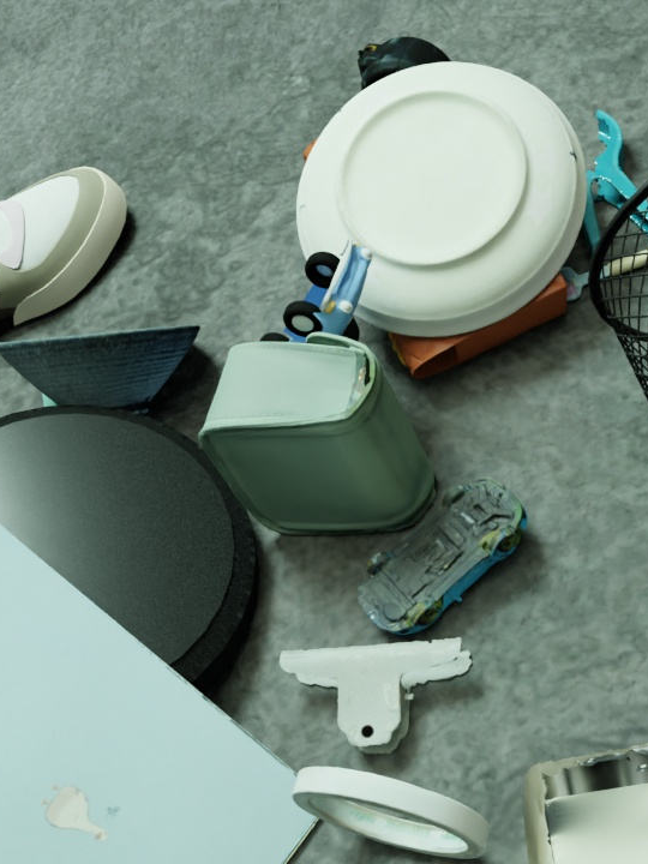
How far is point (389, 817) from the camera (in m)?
0.51
